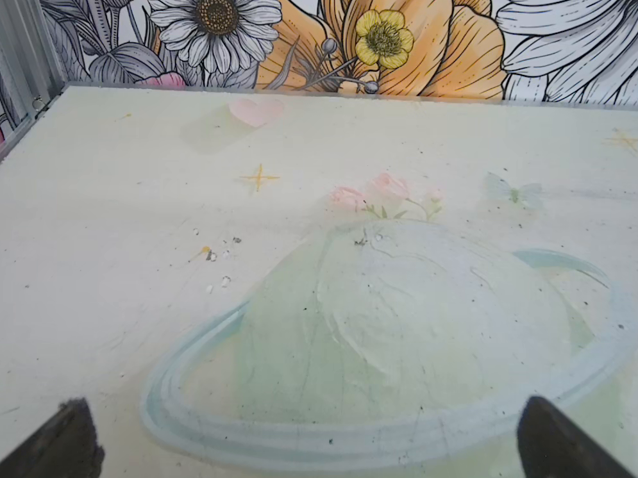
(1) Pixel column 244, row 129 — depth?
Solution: 14.5 in
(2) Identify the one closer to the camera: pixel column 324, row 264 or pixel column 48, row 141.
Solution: Pixel column 324, row 264
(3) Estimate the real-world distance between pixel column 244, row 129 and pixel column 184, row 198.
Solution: 3.5 in
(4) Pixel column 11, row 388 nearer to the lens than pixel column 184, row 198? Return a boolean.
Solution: True
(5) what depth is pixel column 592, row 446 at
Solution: 3.2 in
